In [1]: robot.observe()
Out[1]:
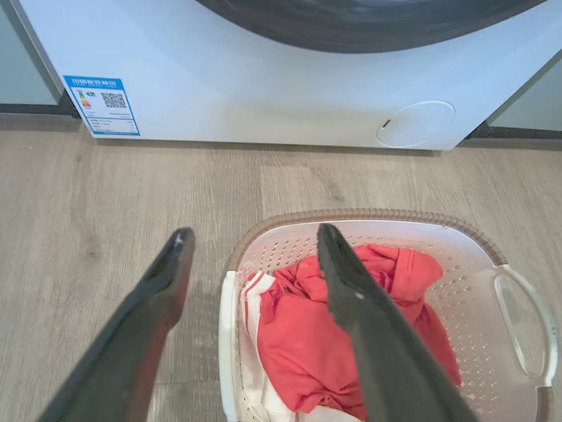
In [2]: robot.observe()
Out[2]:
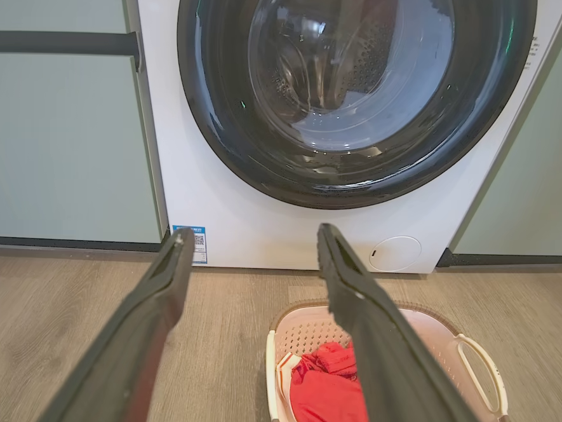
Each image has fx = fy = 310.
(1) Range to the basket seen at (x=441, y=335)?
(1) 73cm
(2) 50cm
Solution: 2
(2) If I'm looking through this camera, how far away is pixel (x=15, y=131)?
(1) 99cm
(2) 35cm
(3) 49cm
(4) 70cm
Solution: 3
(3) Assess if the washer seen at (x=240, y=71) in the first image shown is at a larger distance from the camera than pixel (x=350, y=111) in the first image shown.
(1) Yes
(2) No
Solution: 2
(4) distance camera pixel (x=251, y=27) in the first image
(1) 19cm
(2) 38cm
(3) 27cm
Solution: 3
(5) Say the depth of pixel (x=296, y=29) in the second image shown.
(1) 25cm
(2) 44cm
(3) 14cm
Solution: 2
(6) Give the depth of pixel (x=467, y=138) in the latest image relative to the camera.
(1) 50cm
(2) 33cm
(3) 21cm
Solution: 1
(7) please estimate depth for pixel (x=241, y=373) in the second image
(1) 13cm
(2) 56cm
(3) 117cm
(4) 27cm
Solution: 2
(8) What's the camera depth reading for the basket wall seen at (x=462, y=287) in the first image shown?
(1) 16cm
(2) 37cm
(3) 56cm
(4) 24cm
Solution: 2
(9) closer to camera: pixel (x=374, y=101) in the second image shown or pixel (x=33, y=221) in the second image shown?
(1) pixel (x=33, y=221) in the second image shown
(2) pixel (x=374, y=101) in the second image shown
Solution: 2
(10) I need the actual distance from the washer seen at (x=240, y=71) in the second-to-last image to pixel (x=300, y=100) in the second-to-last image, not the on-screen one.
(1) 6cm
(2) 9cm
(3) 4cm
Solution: 2
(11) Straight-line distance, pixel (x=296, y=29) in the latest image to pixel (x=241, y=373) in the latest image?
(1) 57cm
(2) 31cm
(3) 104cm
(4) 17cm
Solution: 1
